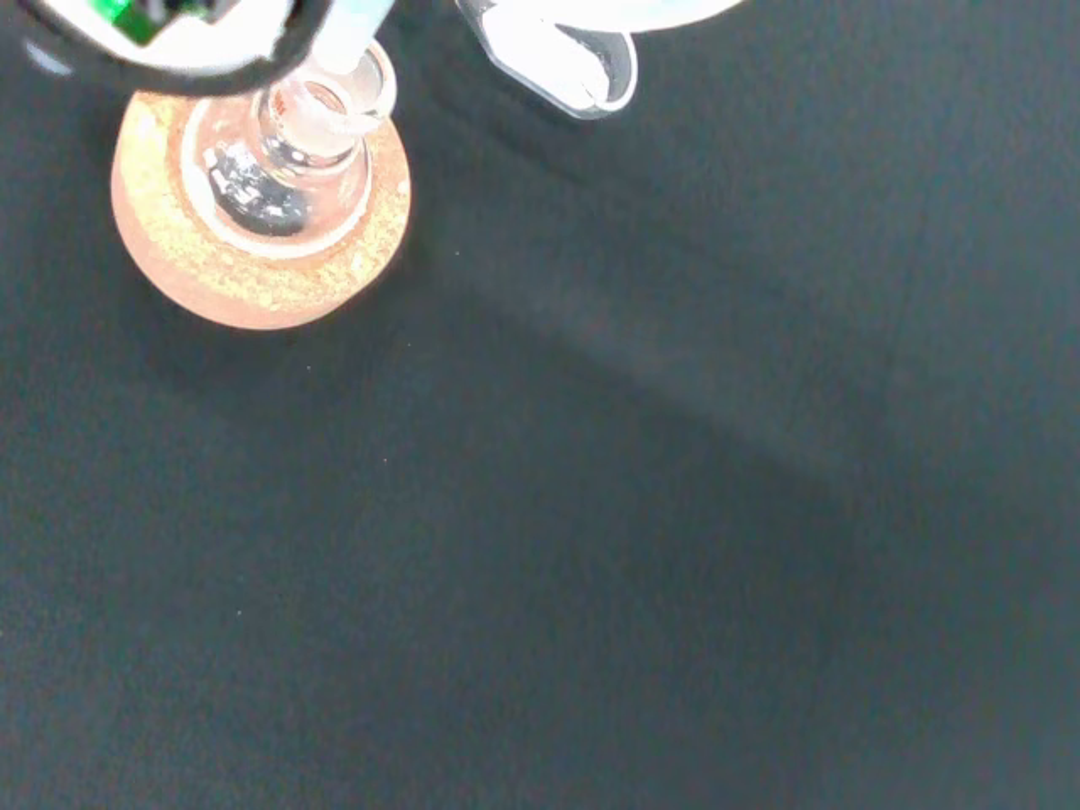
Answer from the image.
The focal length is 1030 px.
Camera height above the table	30.3 cm
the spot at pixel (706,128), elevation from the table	0.0 cm
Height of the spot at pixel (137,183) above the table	2.6 cm
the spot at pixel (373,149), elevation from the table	3.1 cm
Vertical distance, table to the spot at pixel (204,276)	2.8 cm
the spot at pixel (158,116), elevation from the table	2.7 cm
